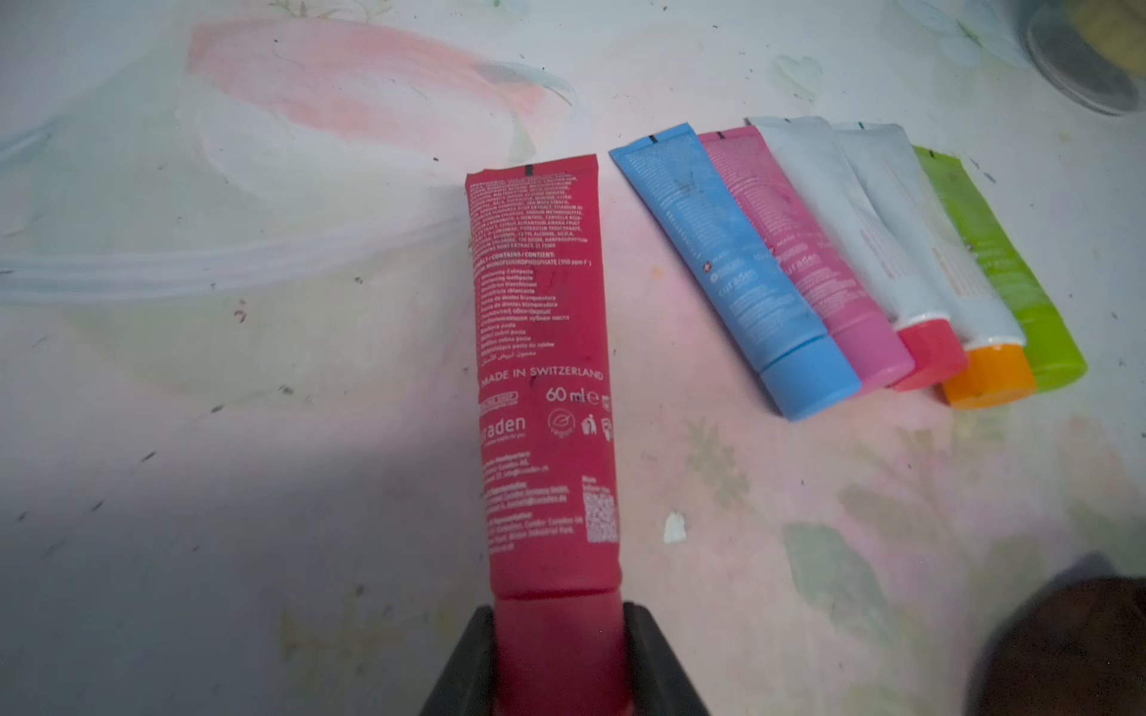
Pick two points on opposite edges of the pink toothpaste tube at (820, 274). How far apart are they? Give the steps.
Real size ≈ 14.2 cm
Edge pixels: (730, 130), (890, 385)
Size in the image = √((890 - 730)² + (385 - 130)²) = 301 px
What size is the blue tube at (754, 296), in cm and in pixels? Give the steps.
Real size ≈ 14.5 cm
Edge pixels: (648, 136), (828, 407)
Size in the image = √((828 - 648)² + (407 - 136)²) = 325 px
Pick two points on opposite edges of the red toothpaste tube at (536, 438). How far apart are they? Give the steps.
Real size ≈ 2.9 cm
Edge pixels: (481, 442), (613, 434)
Size in the image = √((613 - 481)² + (442 - 434)²) = 132 px
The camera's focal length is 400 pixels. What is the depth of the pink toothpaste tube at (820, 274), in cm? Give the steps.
Depth = focal length · real size / size in the image = 400 · 14.2 / 301 = 18.9 cm
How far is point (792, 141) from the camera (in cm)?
21.2
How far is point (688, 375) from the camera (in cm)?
17.0
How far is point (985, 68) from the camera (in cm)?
30.2
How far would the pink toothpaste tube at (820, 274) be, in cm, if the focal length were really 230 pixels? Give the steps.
Depth = focal length · real size / size in the image = 230 · 14.2 / 301 = 10.9 cm
